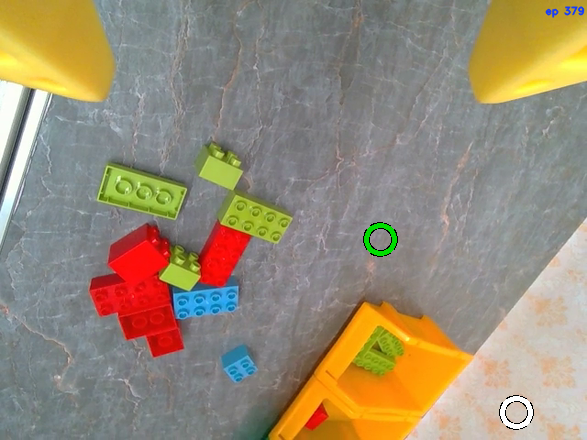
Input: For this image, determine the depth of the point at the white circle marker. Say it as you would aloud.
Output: Fifty-nine centimetres.
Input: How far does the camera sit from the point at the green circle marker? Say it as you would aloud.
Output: Forty-three centimetres.
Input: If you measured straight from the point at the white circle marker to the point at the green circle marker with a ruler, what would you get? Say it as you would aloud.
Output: Forty-three centimetres.
